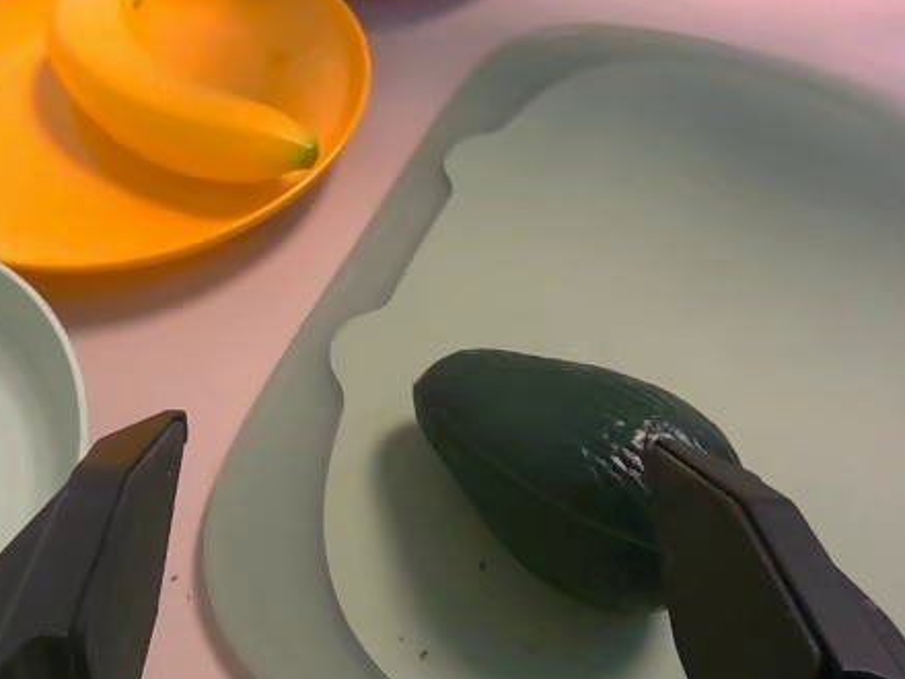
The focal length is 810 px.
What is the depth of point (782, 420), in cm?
25.3
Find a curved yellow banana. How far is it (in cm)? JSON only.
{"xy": [198, 130], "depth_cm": 29.5}
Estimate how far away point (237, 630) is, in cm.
22.5
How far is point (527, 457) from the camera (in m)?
0.19
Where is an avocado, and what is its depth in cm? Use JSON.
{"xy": [541, 439], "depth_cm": 18.8}
